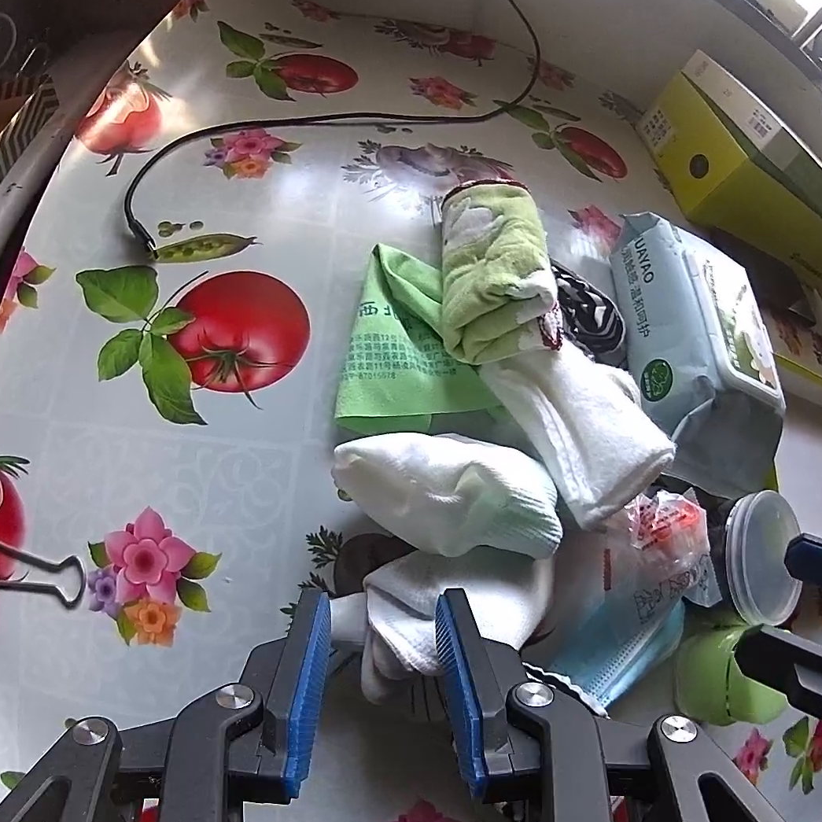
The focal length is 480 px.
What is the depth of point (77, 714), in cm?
16.4
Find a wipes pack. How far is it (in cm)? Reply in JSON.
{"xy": [698, 344], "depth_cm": 20.5}
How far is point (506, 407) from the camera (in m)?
0.211
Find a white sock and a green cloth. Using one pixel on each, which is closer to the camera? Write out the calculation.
White sock: at (449, 494), depth ≈ 15.6 cm
Green cloth: at (497, 270), depth ≈ 18.4 cm
Depths: 15.6 < 18.4
Closer: white sock
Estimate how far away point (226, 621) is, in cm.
18.9
